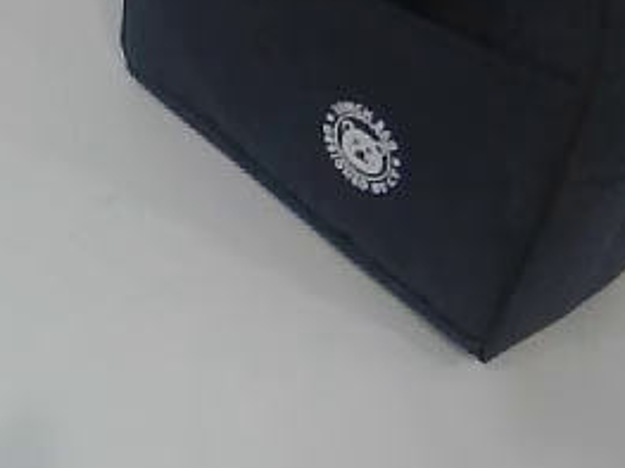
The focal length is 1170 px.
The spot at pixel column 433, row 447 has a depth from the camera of 39.7 cm.
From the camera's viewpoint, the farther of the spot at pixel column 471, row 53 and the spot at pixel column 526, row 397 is the spot at pixel column 526, row 397.
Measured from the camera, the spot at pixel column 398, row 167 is 38.9 cm away.
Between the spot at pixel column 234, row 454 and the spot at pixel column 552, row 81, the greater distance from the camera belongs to the spot at pixel column 234, row 454.
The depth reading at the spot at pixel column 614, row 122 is 33.8 cm.
